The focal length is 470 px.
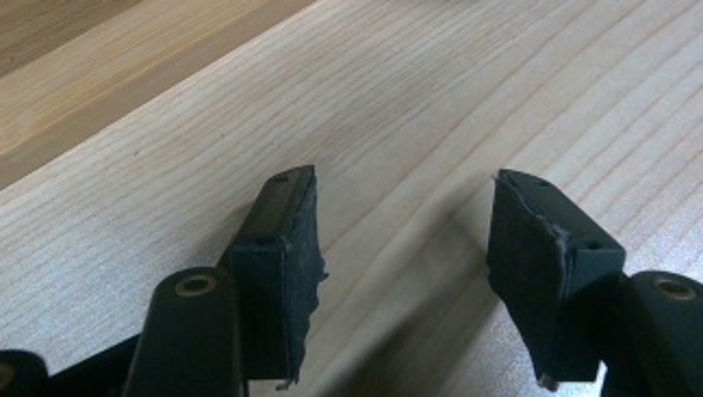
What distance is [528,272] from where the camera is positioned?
0.257 ft

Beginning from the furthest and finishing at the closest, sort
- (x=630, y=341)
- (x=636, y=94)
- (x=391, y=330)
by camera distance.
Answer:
(x=636, y=94), (x=391, y=330), (x=630, y=341)

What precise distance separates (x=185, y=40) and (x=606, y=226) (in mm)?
115

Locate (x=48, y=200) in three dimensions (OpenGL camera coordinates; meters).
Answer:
(-0.074, -0.001, -0.116)

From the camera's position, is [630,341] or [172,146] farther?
[172,146]

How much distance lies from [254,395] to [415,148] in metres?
0.069

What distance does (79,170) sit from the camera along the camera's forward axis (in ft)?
0.391

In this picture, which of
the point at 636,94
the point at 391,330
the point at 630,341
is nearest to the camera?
the point at 630,341

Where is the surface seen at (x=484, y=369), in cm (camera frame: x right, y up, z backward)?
(2.9, -3.7, -10.2)

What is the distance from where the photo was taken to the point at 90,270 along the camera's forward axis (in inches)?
4.34

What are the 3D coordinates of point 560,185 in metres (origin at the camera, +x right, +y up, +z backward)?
(0.052, 0.003, -0.116)

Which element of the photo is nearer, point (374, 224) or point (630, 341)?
point (630, 341)

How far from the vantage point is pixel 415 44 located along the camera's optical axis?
13.2 centimetres

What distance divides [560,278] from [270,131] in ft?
0.264

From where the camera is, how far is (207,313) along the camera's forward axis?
64 mm

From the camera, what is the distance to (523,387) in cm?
10.0

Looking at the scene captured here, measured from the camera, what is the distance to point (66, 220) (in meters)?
0.115

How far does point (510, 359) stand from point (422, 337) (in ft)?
0.065

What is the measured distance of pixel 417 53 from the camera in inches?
5.15

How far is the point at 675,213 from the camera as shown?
0.371 feet

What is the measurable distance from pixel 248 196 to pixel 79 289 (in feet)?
0.142

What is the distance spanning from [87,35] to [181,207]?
51mm

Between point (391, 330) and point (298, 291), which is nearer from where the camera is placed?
point (298, 291)
